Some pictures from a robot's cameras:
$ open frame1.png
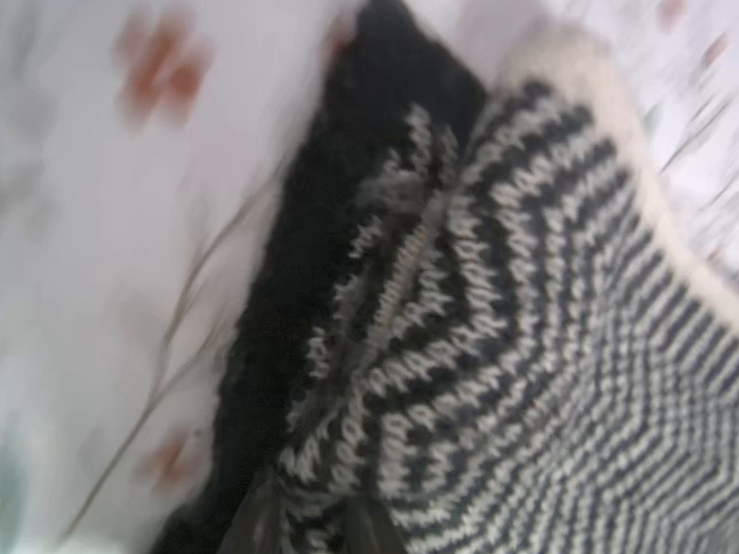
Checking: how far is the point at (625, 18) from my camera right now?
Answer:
10.9 centimeters.
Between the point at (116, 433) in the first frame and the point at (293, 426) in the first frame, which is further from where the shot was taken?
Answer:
The point at (293, 426) in the first frame sits farther back.
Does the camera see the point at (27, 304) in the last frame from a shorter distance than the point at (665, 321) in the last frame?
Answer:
yes
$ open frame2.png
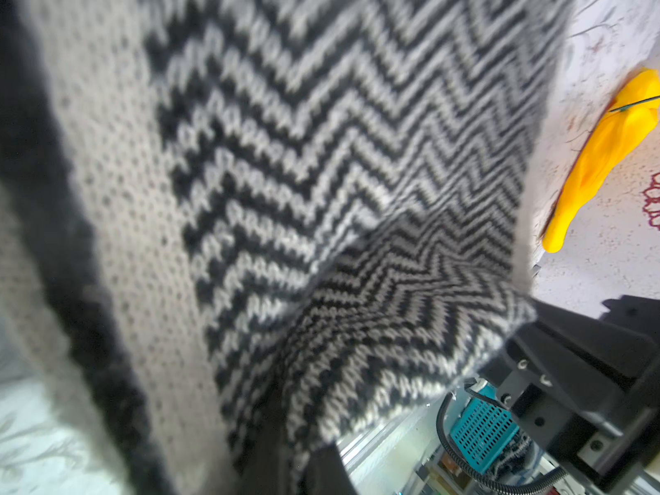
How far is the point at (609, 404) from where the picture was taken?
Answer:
About 15.2 centimeters from the camera.
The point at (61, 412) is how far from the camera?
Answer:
I'd say 7.4 centimeters.
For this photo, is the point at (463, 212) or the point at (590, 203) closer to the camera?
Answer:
The point at (463, 212) is closest.
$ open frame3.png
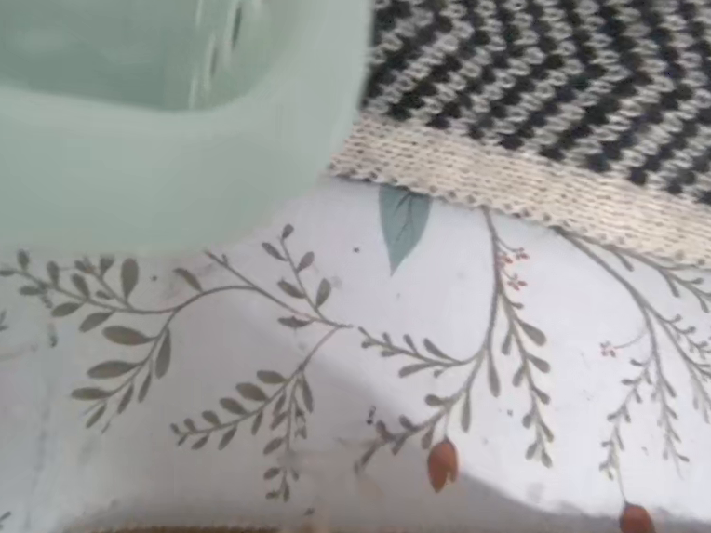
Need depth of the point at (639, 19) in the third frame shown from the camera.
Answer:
Its depth is about 14.2 centimeters.
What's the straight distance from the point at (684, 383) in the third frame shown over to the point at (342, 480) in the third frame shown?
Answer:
Somewhere around 9.2 centimeters.
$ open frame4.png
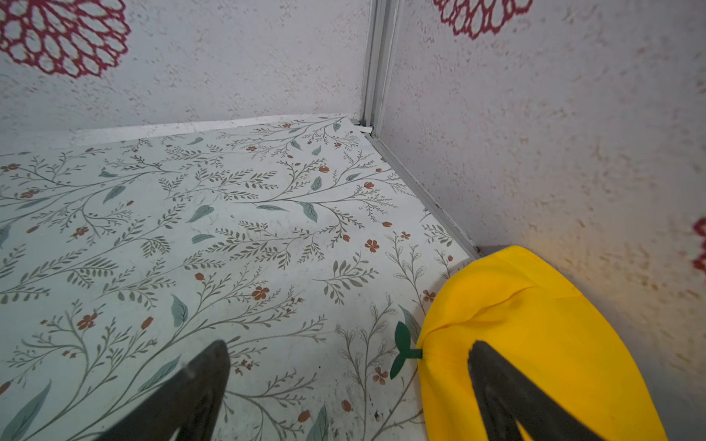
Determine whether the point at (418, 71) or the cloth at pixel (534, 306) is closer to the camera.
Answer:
The cloth at pixel (534, 306) is closer.
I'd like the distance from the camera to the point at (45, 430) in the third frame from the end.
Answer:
About 7.4 centimeters from the camera.
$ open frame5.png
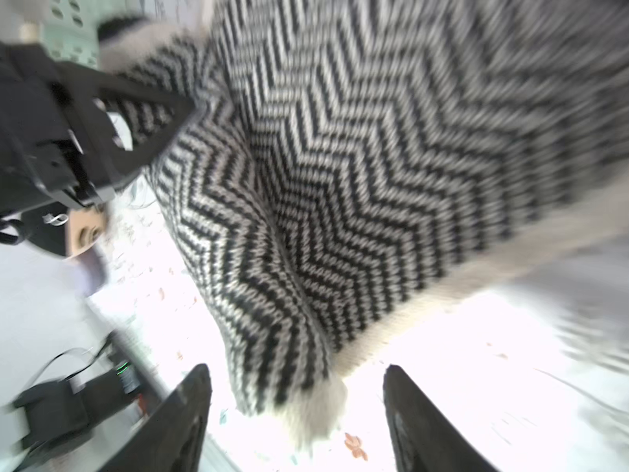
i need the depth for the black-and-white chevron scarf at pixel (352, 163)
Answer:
The camera is 14.3 centimeters from the black-and-white chevron scarf at pixel (352, 163).
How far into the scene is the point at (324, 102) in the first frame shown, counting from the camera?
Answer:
The point at (324, 102) in the first frame shown sits about 7.7 centimeters away.
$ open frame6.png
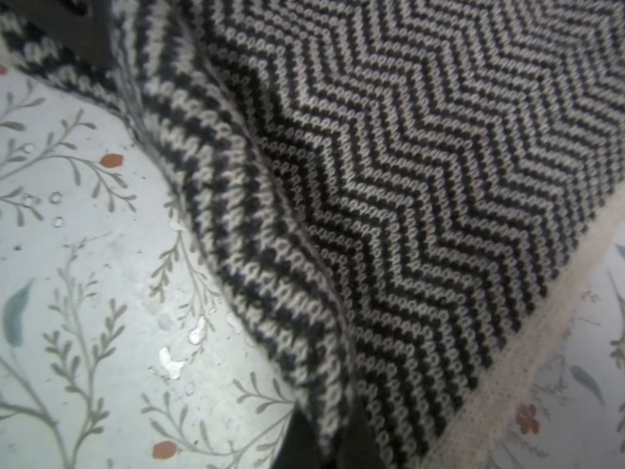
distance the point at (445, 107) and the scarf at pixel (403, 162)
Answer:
4.2 centimeters or so.
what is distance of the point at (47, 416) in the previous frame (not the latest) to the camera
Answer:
About 31.4 centimeters.
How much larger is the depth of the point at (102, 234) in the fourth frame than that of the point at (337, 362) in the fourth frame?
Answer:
Depth difference is 6.5 centimeters.
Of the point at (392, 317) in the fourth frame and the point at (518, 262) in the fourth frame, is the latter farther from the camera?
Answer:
yes
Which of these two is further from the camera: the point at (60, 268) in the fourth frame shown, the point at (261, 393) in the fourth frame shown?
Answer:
The point at (60, 268) in the fourth frame shown is deeper.
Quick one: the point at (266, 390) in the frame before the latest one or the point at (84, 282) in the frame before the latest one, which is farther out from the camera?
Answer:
The point at (84, 282) in the frame before the latest one sits farther back.
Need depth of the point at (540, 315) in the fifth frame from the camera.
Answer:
It's roughly 11.9 centimeters from the lens.
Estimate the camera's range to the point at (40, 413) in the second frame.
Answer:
7.1 centimeters.
